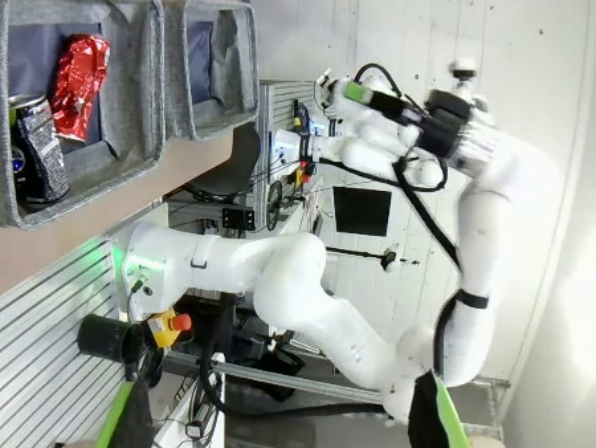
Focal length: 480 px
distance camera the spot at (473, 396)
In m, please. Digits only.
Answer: 3.652
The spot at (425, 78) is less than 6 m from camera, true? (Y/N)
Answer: Y.
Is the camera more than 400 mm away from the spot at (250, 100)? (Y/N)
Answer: Y.
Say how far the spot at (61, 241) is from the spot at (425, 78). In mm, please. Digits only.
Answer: 3198
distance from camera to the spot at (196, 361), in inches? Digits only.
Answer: 49.3
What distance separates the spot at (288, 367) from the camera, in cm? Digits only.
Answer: 372.3
